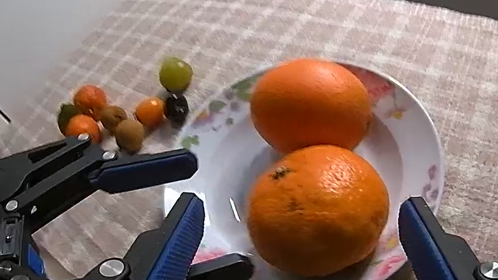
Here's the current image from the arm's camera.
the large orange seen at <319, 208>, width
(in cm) Approximately 6.9 cm.
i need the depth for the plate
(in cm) Approximately 21.1 cm.
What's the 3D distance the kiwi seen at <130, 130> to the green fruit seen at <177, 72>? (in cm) Approximately 7.2 cm.
